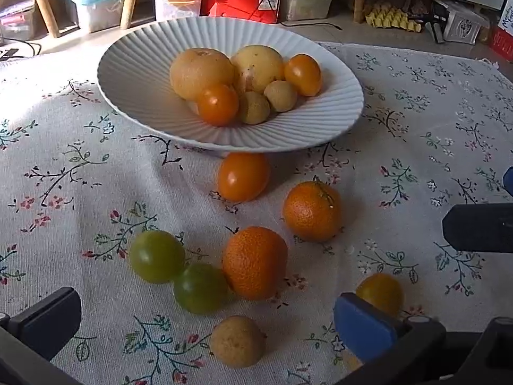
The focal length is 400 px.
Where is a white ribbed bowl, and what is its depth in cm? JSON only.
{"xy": [134, 93], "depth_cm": 28.2}
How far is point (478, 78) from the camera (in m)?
0.444
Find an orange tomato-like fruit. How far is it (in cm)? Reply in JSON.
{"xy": [242, 176], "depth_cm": 24.3}
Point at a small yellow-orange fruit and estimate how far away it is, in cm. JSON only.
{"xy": [378, 293], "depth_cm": 18.9}
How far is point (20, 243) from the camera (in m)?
0.213
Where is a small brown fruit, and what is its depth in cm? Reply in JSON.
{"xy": [237, 341], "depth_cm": 17.2}
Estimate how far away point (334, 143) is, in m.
0.301
